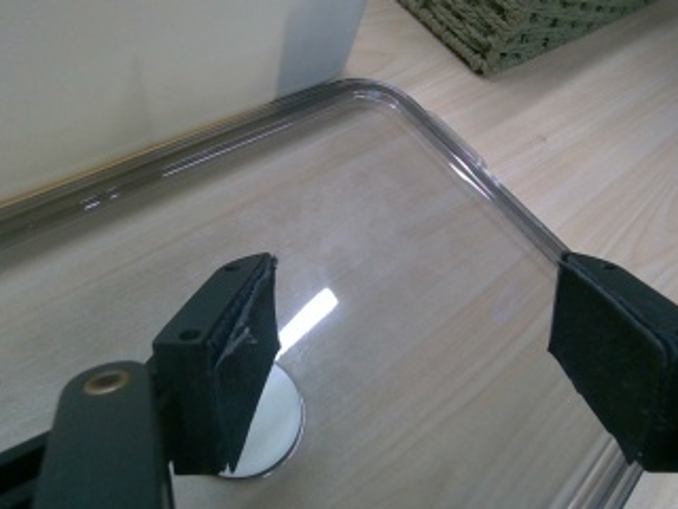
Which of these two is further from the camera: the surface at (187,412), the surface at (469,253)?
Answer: The surface at (469,253) is farther.
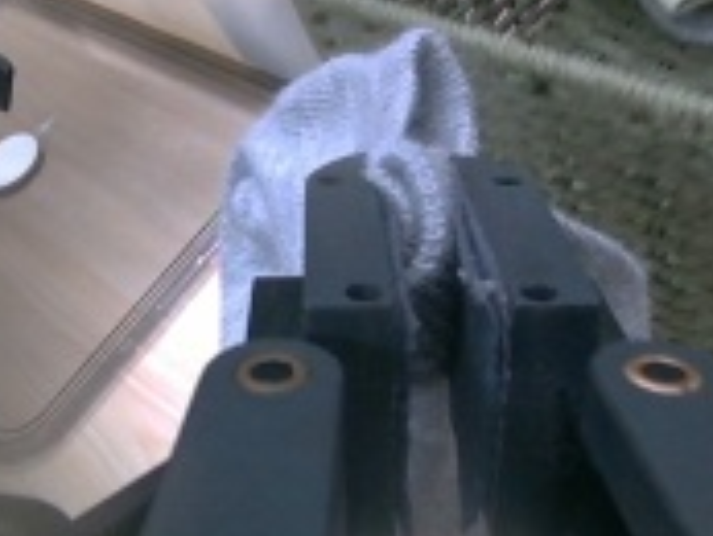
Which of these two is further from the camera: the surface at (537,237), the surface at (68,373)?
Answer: The surface at (68,373) is farther.
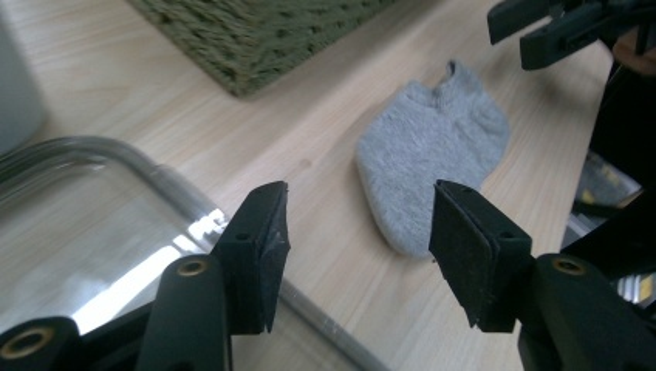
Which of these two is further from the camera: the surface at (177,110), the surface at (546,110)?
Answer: The surface at (546,110) is farther.
